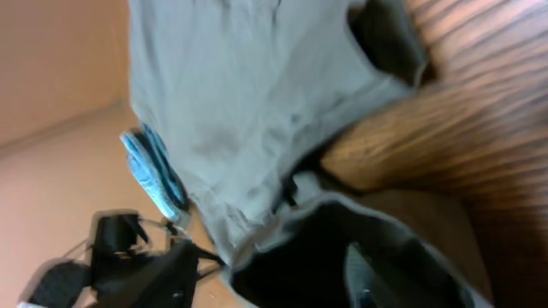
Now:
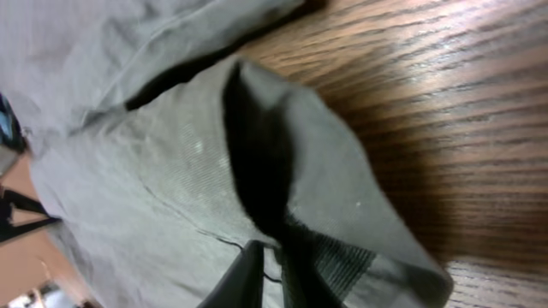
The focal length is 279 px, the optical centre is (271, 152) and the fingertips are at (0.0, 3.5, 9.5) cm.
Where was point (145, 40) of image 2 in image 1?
[291, 139]
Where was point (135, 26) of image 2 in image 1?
[284, 131]
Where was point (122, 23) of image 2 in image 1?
[275, 130]
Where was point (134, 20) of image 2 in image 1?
[282, 127]
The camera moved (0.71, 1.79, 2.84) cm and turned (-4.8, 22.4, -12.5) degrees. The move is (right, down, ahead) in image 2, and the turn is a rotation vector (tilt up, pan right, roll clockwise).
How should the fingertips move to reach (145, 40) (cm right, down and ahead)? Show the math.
Match in image 1: (291, 139)
Lens distortion: small
Corrected for the turn = (291, 139) rotated by (4.8, -22.4, 12.5) degrees = (185, 107)
Parallax in y = 107 - 40 = 67 px
Pixels from centre = 107 - 152 = -45 px
Depth = (focal length * move down - pixels from centre * move ahead) / parallax = (279 * 1.79 - (-45) * 2.84) / 67 = (499.41 - (-127.8)) / 67 = 627.21 / 67 = 9.4 cm
Right of the camera = (x - centre x) * depth / focal length = (145 - 271) * 9.4 / 279 = -4.2 cm
Down from the camera = (y - centre y) * depth / focal length = (40 - 152) * 9.4 / 279 = -3.8 cm
From the fingertips = (right, down, depth) - fingertips = (-4.2, -3.8, 9.4) - (0.0, 3.5, 9.5) = (-4.2, -7.3, -0.1) cm
Between the fingers? no
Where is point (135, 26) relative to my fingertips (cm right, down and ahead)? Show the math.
Match in image 1: (284, 131)
Lens distortion: small
Corrected for the turn = (284, 131) rotated by (4.8, -22.4, 12.5) degrees = (179, 96)
Parallax in y = 96 - 26 = 70 px
Pixels from centre = 96 - 152 = -56 px
Depth = (focal length * move down - pixels from centre * move ahead) / parallax = (279 * 1.79 - (-56) * 2.84) / 70 = (499.41 - (-159.04)) / 70 = 658.45 / 70 = 9.4 cm
Right of the camera = (x - centre x) * depth / focal length = (135 - 271) * 9.4 / 279 = -4.6 cm
Down from the camera = (y - centre y) * depth / focal length = (26 - 152) * 9.4 / 279 = -4.2 cm
From the fingertips = (right, down, depth) - fingertips = (-4.6, -4.2, 9.4) - (0.0, 3.5, 9.5) = (-4.6, -7.7, -0.1) cm
Between the fingers? no
